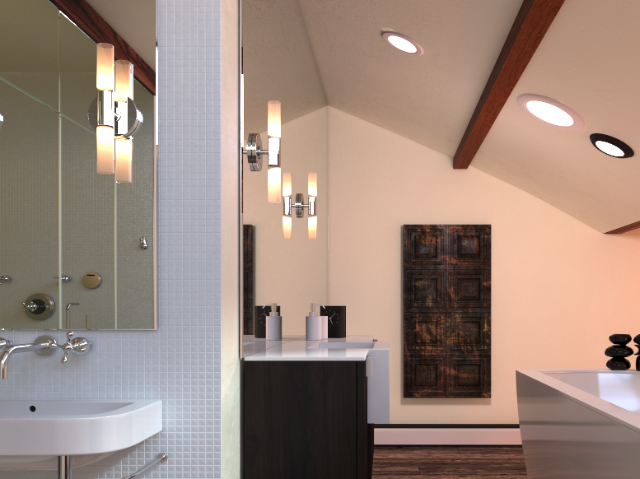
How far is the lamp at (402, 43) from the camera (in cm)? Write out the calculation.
Endpoints: (382, 33), (423, 52)
Physical size: about 22.4 cm
Size in pixels = sqrt((423 - 382)^2 + (52 - 33)^2) = 45 px
Focal length: about 730 px
Depth = focal length * physical size / size in pixels = 730 * 22.4 / 45 = 363.4 cm
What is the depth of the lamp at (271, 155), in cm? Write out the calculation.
Endpoints: (269, 100), (270, 203)
Physical size: about 33.5 cm
Size in pixels = sqrt((270 - 269)^2 + (203 - 100)^2) = 103 px
Depth = focal length * physical size / size in pixels = 730 * 33.5 / 103 = 237.4 cm
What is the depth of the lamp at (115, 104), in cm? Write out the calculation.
Endpoints: (113, 50), (97, 172)
Physical size: about 32.2 cm
Size in pixels = sqrt((113 - 97)^2 + (172 - 50)^2) = 123 px
Depth = focal length * physical size / size in pixels = 730 * 32.2 / 123 = 191.1 cm
